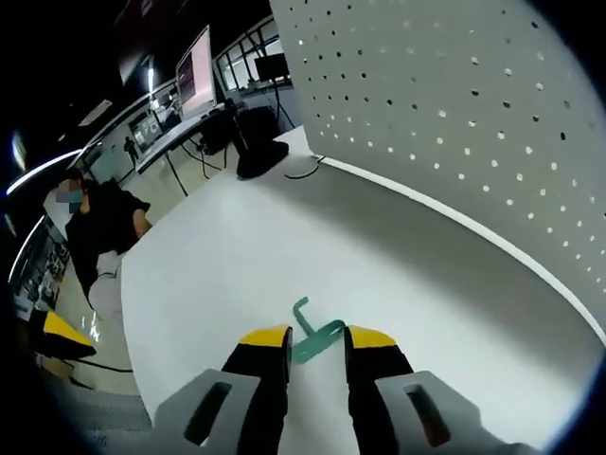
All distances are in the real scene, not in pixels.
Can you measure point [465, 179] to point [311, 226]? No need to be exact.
I get 158 millimeters.
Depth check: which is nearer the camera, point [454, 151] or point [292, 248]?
Point [454, 151] is closer to the camera.
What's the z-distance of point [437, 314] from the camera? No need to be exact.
Its depth is about 120 millimeters.
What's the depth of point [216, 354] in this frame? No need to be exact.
The depth is 131 millimeters.
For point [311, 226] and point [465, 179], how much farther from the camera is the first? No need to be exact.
I'd say 69 millimeters.
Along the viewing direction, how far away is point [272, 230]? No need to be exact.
Roughly 213 millimeters from the viewpoint.
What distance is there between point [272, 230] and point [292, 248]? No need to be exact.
Close to 37 millimeters.
